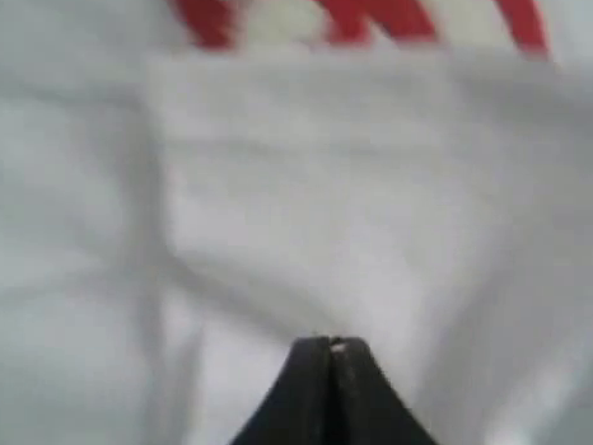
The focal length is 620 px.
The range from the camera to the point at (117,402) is nineteen centimetres.
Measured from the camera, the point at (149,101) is nineteen centimetres away.
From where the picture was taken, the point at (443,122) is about eighteen centimetres away.
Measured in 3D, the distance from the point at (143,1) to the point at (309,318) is eleven centimetres.
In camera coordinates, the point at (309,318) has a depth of eighteen centimetres.
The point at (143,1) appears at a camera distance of nineteen centimetres.
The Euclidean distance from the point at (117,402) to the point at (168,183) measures seven centimetres.
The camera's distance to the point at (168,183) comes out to nineteen centimetres.
